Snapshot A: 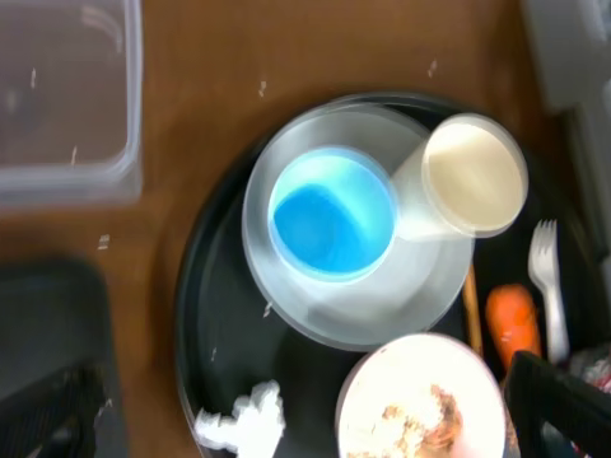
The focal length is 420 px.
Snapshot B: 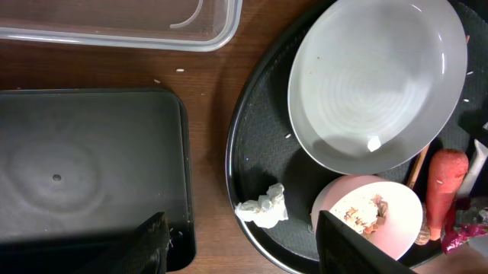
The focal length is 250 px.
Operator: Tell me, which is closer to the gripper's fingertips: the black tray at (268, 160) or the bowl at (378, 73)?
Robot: The black tray.
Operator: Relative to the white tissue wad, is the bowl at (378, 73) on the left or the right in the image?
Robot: Right.
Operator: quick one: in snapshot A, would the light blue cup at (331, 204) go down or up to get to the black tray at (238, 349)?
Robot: Down.
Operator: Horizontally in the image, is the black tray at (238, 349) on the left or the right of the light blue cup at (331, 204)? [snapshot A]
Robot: Left.
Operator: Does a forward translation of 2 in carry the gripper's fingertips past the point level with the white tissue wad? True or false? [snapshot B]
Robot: False.
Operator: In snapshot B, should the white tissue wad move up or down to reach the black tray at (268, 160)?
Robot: Up.
